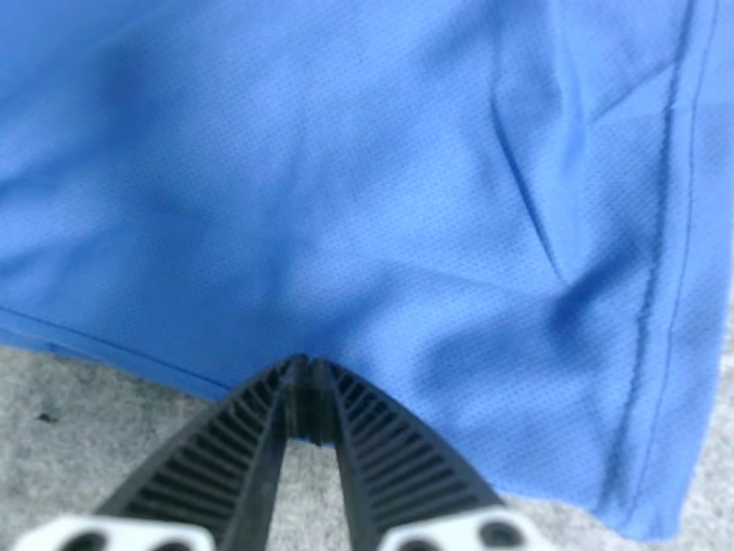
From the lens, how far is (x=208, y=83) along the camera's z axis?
0.159 meters

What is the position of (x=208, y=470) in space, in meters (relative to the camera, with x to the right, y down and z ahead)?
(-0.026, 0.034, 0.090)

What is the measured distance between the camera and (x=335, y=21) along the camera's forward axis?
0.156 metres

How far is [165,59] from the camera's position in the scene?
0.160 metres

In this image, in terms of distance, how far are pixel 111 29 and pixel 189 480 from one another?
0.143m

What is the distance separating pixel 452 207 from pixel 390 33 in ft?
0.182

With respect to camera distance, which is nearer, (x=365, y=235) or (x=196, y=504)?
(x=196, y=504)

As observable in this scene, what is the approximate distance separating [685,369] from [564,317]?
0.108ft

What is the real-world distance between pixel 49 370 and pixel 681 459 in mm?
180

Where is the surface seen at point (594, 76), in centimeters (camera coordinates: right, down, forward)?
(6.8, -5.6, 15.1)

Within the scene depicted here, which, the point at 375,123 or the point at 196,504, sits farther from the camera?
the point at 375,123

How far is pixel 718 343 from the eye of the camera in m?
0.139

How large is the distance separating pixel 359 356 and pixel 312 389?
29mm

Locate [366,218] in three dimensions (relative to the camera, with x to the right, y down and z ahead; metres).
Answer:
(0.002, -0.015, 0.150)

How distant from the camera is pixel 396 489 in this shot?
0.086m

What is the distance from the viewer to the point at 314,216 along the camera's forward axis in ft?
0.502

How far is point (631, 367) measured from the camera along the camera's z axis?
0.138 m

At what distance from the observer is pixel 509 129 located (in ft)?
0.490

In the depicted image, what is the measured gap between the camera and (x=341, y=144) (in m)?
0.155

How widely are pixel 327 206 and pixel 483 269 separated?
0.159ft
